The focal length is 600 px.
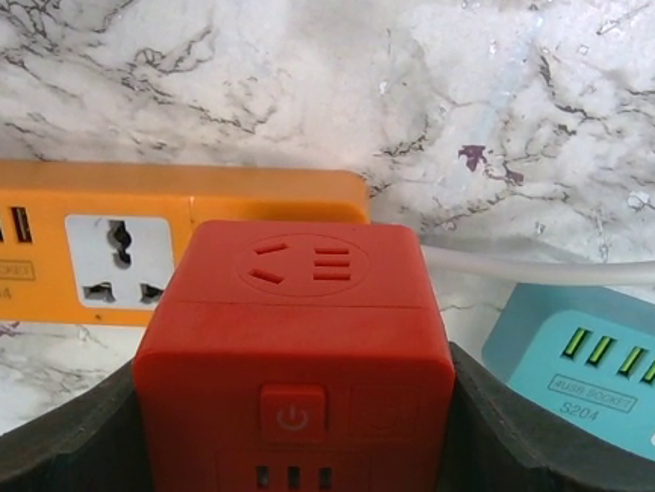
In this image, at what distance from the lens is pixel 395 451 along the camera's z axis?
0.11m

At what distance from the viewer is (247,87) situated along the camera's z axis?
20.2 centimetres

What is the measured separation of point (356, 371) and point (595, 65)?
0.14 m

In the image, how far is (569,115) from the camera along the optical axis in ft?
0.66

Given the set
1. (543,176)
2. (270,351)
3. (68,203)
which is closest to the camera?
(270,351)

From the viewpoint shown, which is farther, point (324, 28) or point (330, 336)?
point (324, 28)

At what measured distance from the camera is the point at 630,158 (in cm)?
20.5

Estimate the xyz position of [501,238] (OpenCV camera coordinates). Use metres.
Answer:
(0.064, -0.003, 0.219)

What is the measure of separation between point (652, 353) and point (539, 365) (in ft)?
0.13

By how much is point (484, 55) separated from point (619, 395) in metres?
0.13

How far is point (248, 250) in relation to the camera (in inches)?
5.50

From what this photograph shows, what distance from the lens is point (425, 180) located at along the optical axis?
0.21 meters

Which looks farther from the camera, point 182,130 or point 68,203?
point 182,130

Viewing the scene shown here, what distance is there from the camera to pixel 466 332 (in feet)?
0.77

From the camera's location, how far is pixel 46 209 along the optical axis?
0.19m

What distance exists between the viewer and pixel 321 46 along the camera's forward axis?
0.643ft

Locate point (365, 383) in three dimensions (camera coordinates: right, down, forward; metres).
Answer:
(0.007, 0.025, 0.106)

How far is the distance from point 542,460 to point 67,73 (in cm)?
19.3

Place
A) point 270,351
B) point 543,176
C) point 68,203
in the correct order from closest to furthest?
point 270,351 < point 68,203 < point 543,176

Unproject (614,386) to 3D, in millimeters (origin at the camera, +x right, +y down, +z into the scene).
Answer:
(102, 50, 205)

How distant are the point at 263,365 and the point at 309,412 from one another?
0.040ft

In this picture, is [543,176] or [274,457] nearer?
[274,457]
